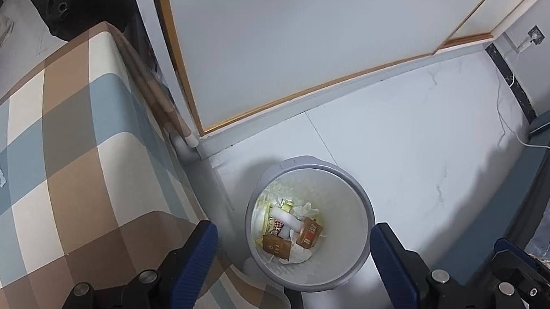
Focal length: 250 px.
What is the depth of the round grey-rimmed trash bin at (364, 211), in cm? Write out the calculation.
True size ≈ 20.1 cm
Opposite edges: (298, 291), (319, 159)
Size in the image = sqrt((319 - 298)^2 + (291 - 159)^2) = 134 px
Distance = focal length * true size / size in the image = 250 * 20.1 / 134 = 37.5 cm
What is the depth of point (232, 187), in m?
0.581
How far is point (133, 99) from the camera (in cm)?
20.1
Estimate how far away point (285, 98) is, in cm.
52.7
